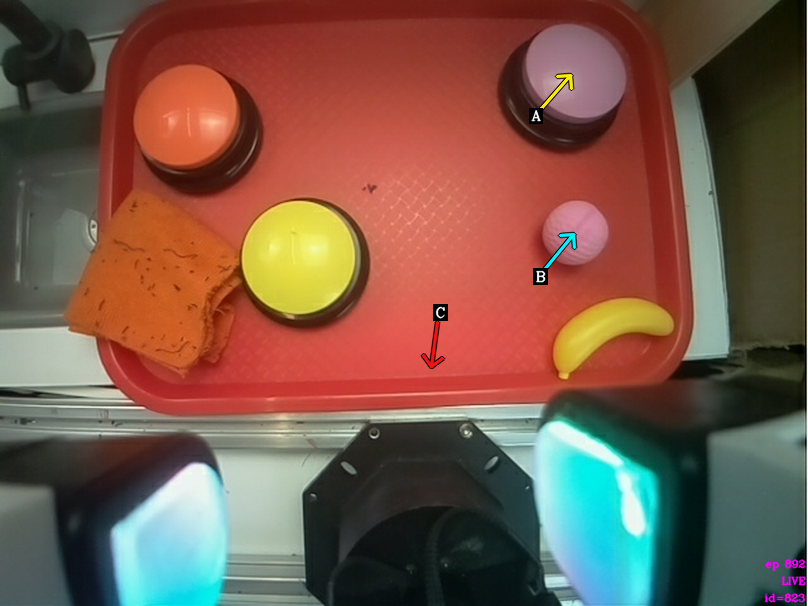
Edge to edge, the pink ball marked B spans 1.6 inches.
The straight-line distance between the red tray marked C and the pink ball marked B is 5.1 inches.
